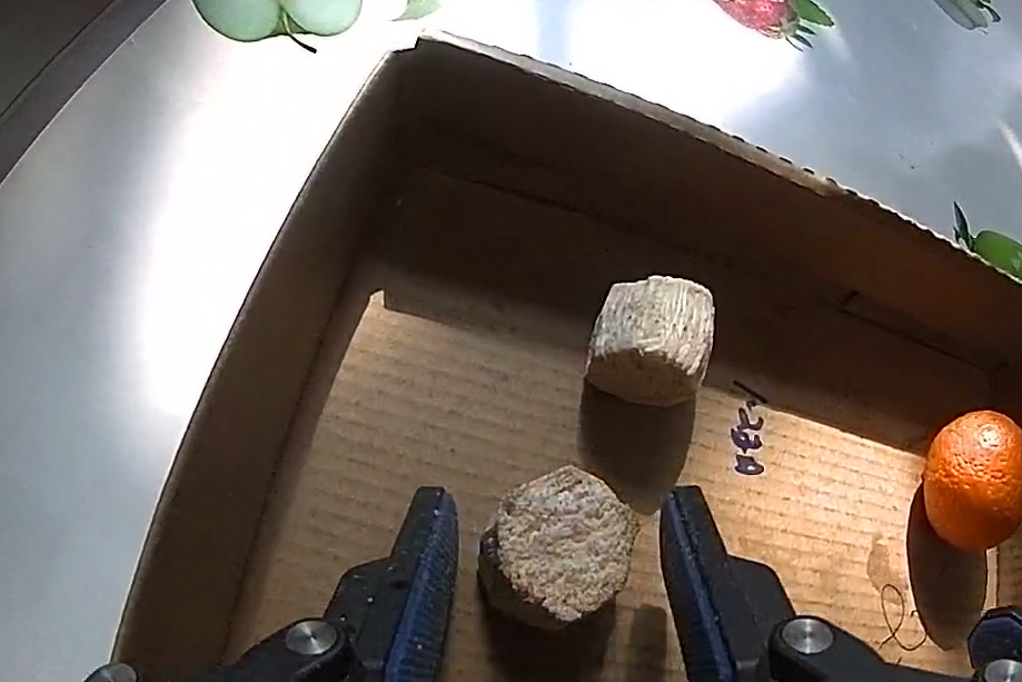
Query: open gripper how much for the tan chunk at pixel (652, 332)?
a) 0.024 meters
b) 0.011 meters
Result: a) 0.024 meters
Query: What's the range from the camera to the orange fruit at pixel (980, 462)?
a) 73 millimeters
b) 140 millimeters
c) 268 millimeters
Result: b) 140 millimeters
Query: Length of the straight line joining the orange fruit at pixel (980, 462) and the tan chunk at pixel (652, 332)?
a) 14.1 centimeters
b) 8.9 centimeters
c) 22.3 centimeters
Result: b) 8.9 centimeters
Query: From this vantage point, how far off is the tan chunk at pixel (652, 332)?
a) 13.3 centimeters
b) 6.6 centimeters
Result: a) 13.3 centimeters
